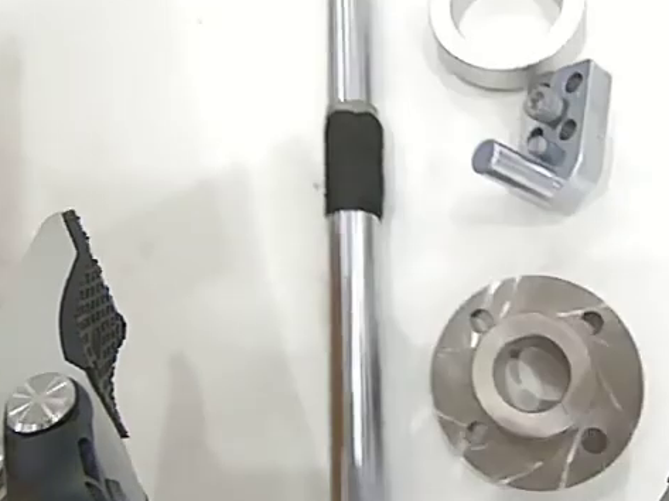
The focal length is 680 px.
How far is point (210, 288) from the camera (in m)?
0.22
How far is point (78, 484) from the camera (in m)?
0.07
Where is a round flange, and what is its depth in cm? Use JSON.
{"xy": [536, 367], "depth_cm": 17.6}
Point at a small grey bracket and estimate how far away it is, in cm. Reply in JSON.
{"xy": [556, 164], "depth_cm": 19.2}
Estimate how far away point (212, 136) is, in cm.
24.0
